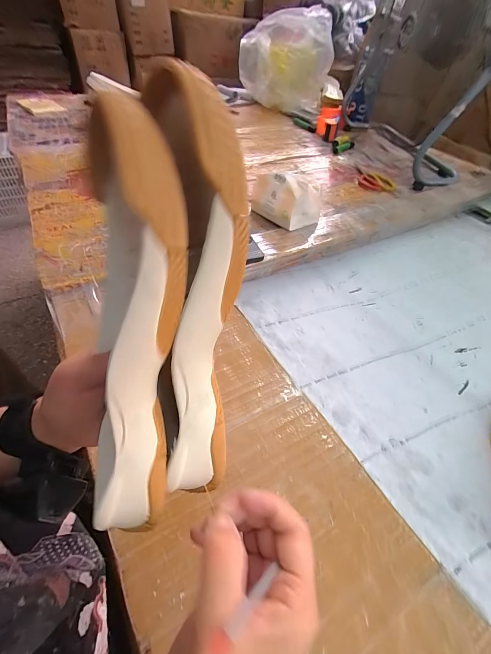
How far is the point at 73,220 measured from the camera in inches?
25.05

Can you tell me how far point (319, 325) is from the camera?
1.787ft

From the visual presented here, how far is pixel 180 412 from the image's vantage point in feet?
0.526

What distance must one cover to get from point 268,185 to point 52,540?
686 mm

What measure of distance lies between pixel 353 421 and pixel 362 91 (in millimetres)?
1319

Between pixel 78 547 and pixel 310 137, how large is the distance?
135.7 cm

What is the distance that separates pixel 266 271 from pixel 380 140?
96.2 centimetres

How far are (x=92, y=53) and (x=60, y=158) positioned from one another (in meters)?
1.616

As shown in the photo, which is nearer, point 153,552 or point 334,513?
point 153,552

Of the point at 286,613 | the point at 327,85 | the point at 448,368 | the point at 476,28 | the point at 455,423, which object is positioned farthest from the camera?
the point at 327,85

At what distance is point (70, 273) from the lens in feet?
1.721

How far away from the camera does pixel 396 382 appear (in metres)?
0.465

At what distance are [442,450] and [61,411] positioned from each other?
0.442 m

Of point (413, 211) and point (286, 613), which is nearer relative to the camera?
point (286, 613)

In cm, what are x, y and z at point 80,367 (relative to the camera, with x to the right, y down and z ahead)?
(-10.5, 2.6, 19.0)

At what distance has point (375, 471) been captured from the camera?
0.370m

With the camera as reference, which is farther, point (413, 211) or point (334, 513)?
point (413, 211)

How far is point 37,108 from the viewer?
1.124 meters

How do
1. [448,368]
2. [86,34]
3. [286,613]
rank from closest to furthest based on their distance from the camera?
[286,613]
[448,368]
[86,34]

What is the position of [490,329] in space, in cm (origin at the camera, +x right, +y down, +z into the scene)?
(45.9, 0.5, 56.2)

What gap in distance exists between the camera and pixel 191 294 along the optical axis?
0.442ft

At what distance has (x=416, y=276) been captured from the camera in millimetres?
662

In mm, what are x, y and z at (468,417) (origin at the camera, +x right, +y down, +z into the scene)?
(319, 130, 429)
